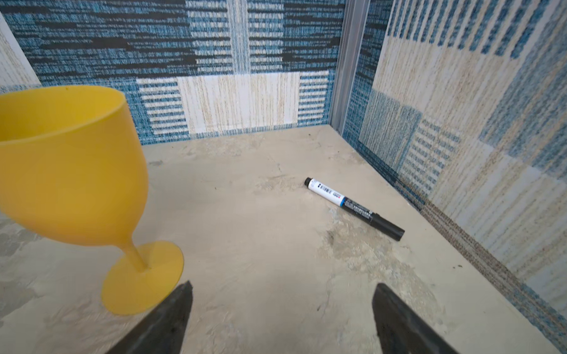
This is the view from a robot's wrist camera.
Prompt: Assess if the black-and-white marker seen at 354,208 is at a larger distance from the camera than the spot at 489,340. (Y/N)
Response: Y

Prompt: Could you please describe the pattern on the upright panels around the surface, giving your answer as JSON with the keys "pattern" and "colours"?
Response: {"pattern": "woven-looking stripes and blocks", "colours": ["blue", "white"]}

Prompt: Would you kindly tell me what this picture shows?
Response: A goblet and a marker pen rest on a pale, worn-looking surface bordered by patterned panels, with the dark tips of a gripper at the bottom edge.

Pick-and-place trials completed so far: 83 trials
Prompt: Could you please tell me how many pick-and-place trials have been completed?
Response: So far, 83 trials have been completed.

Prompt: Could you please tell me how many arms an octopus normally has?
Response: An octopus normally has eight arms.

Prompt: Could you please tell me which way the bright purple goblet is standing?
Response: The goblet is actually yellow rather than purple, and it is standing upright.

